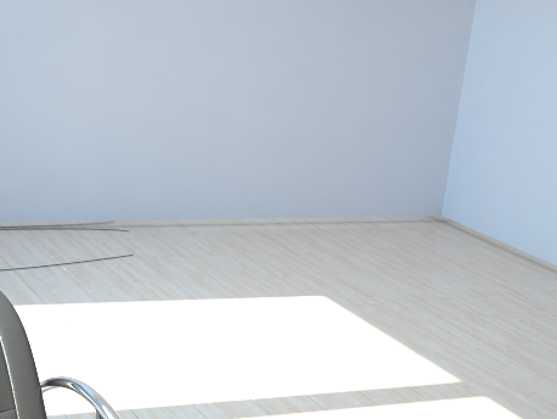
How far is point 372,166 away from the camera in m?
7.56

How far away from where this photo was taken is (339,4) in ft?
23.3

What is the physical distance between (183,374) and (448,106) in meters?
3.86

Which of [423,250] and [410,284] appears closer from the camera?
[410,284]

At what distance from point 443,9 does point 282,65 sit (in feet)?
4.30

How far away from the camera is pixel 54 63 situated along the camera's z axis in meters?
6.30

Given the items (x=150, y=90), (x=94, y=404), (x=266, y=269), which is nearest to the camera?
(x=94, y=404)

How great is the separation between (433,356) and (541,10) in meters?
2.97

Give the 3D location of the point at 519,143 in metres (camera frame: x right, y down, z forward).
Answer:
(1.64, -0.45, 7.23)

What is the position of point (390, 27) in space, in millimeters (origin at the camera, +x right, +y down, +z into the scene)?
(766, -1233, 7335)

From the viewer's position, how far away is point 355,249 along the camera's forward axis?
6.90 meters

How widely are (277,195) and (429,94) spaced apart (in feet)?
4.45

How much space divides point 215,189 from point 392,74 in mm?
1493

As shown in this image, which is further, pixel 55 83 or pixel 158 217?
pixel 158 217

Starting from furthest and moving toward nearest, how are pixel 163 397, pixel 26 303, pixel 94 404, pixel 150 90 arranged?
1. pixel 150 90
2. pixel 26 303
3. pixel 163 397
4. pixel 94 404

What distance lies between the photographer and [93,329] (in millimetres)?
4955

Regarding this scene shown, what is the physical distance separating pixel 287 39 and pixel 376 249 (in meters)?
1.46

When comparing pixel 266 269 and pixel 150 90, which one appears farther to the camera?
pixel 150 90

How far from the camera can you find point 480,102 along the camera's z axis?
24.9 feet

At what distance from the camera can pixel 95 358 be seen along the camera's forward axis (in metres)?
4.62

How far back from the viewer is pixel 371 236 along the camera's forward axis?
7.26 meters

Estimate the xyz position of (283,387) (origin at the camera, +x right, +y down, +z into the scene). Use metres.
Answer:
(0.02, 0.75, 4.53)

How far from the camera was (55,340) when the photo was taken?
15.7ft
